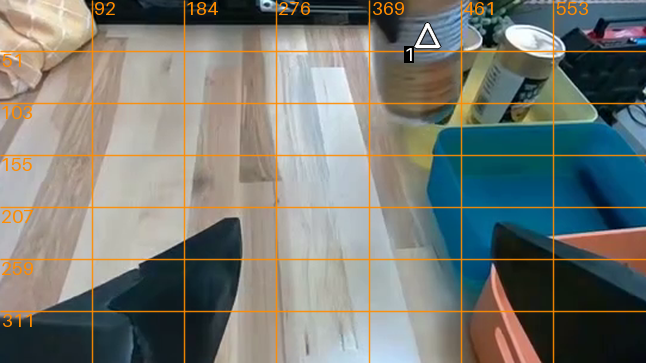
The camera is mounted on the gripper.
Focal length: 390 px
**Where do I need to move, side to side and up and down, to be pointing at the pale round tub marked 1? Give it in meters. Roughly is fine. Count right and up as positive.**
0.04, 0.05

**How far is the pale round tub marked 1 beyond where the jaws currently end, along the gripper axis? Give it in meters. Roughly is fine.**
0.13

